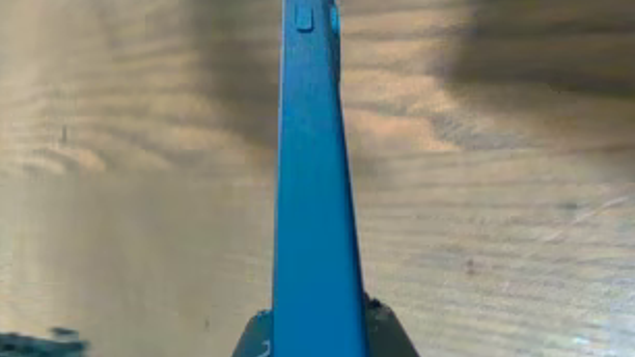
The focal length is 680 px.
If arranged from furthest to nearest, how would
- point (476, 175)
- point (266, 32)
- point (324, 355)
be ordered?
point (266, 32)
point (476, 175)
point (324, 355)

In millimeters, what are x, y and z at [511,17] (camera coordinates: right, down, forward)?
(58, -48, 200)

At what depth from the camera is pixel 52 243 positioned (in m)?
0.449

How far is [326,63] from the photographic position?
0.112 meters

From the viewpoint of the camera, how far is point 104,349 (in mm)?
386

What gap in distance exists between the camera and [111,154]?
15.49 inches

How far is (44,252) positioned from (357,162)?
0.299 metres

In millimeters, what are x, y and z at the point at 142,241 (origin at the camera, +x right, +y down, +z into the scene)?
(-93, 33, 360)

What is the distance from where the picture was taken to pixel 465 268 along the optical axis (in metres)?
0.210

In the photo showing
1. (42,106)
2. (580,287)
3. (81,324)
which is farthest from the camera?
(42,106)

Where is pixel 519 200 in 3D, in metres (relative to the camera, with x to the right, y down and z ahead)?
(0.058, 0.006, 0.196)

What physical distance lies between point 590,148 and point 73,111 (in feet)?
1.148

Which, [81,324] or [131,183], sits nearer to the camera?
[131,183]

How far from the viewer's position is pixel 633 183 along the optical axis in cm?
17.3

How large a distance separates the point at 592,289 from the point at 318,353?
131 millimetres

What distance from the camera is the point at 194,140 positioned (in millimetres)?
328

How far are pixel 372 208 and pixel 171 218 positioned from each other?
0.137 meters

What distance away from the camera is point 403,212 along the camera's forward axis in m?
0.229

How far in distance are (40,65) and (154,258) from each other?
0.732 ft

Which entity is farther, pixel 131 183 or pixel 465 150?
pixel 131 183

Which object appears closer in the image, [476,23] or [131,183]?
[476,23]

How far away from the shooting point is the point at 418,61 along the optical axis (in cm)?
22.6

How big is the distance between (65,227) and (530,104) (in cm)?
33.4
